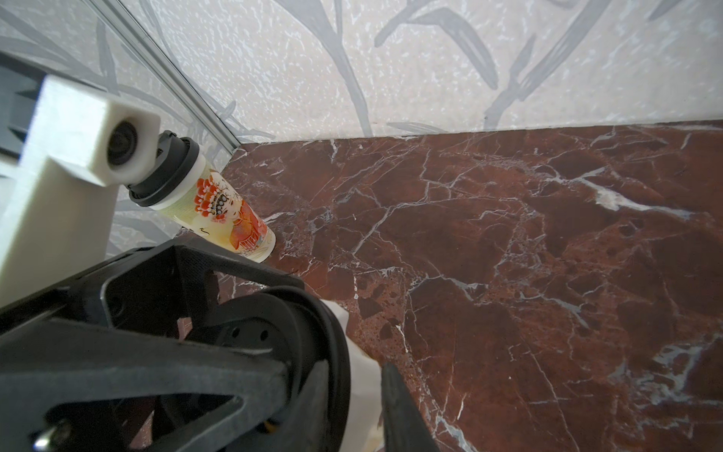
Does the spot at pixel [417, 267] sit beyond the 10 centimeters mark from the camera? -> yep
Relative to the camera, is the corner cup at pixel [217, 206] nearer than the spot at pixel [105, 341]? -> nope
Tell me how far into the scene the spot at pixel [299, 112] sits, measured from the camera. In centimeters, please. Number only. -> 50.9
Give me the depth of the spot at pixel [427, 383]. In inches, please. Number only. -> 9.4
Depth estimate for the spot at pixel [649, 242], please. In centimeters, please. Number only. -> 23.7
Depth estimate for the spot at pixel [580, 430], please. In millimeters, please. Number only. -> 191
